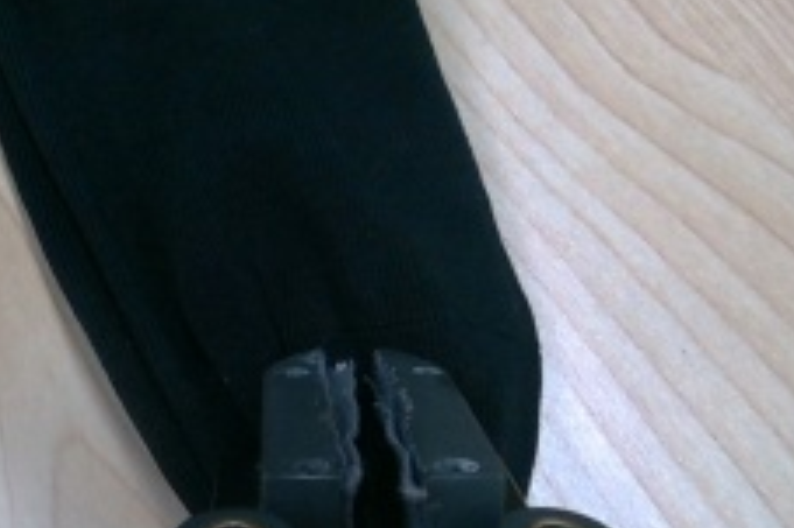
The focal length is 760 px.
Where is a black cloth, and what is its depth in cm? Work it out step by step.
Pixel: (236, 148)
Opposite edges: (64, 287), (462, 144)
Apparent size = √((462 − 64)² + (287 − 144)²) = 423 px
Physical size ≈ 6.8 cm
Distance = focal length × physical size / apparent size = 760 × 6.8 / 423 = 12.2 cm
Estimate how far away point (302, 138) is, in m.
0.121
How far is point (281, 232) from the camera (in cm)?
11.4
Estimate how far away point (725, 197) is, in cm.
12.4
